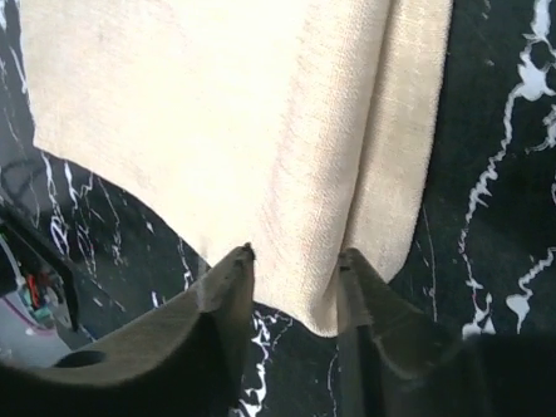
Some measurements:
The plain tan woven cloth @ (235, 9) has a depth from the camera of 19.4 centimeters.
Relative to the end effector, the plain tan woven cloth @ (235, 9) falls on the left.
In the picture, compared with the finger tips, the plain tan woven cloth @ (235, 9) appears higher.
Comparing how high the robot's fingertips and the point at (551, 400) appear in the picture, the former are higher.
